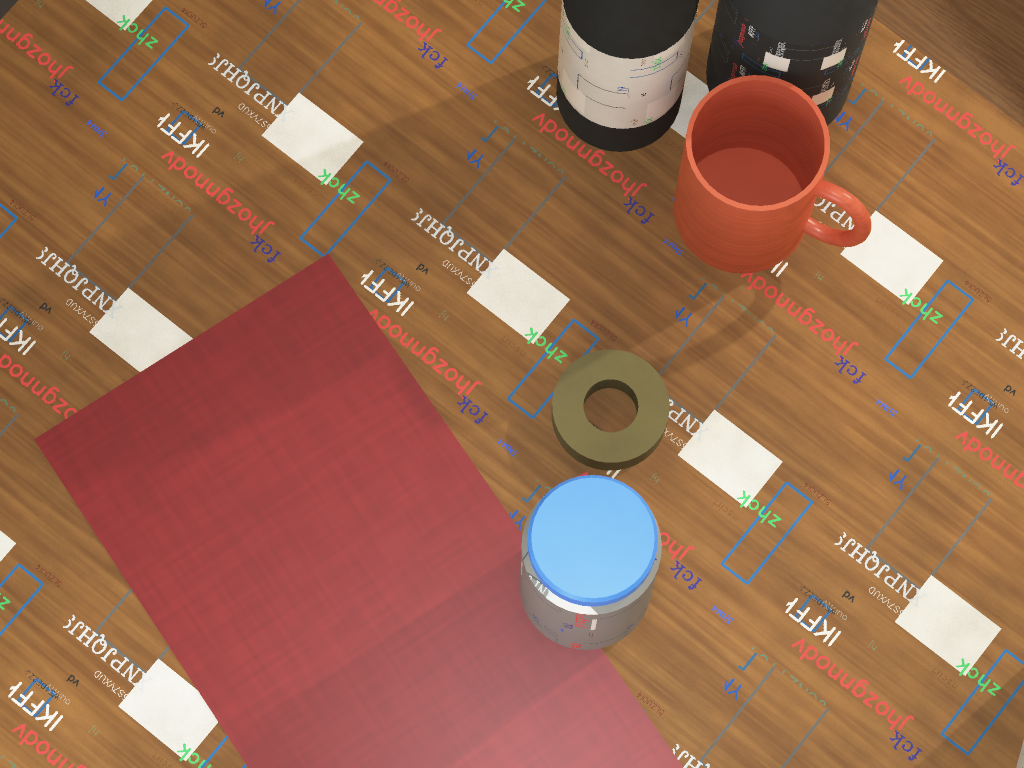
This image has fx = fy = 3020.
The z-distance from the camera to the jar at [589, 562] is 5.3 feet.
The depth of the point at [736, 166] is 6.0 feet.
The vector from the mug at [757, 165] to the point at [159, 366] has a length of 1.2 feet.
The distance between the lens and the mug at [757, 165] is 6.0 feet.
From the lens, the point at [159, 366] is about 5.8 feet away.
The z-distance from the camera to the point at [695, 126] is 5.7 feet.
